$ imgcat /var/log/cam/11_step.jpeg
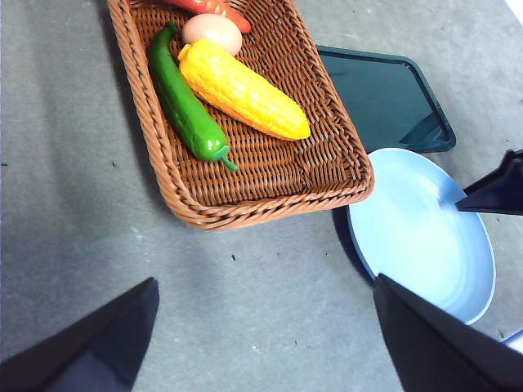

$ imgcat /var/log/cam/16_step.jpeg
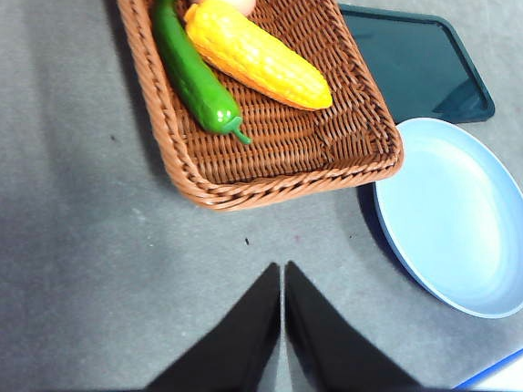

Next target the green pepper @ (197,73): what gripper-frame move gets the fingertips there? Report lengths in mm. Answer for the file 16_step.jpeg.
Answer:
65 left, 33 up, 210 forward
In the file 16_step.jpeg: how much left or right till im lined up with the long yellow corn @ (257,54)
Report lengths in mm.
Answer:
21 left
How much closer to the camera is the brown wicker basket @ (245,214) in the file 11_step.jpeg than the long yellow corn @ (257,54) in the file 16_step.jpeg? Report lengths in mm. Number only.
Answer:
65
